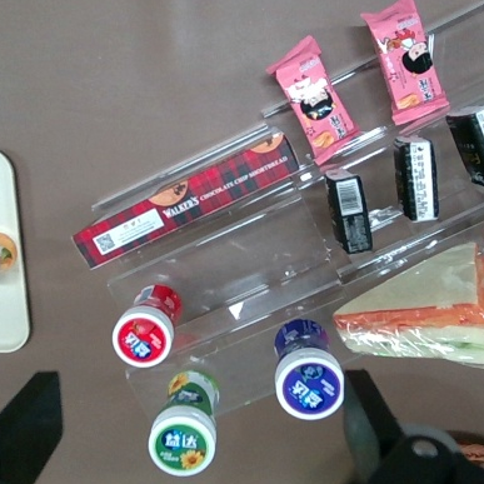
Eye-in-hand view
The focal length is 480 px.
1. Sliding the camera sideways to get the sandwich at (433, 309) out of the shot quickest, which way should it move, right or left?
left
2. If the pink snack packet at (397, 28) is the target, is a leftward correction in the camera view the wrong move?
yes
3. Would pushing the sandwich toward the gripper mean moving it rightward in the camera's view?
no
